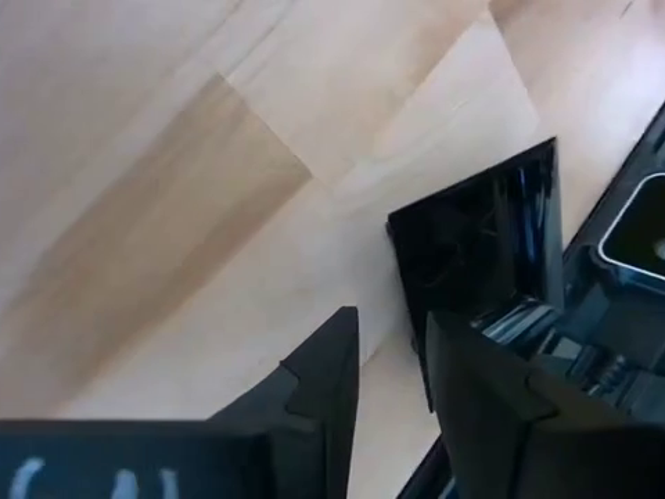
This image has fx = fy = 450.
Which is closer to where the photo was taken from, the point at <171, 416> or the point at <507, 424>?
The point at <507, 424>.
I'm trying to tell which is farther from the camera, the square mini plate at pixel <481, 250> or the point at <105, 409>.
The square mini plate at pixel <481, 250>.
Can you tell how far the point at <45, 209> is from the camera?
3.3 inches.
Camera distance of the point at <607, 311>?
6.1 inches.
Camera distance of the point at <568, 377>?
6.0 inches.
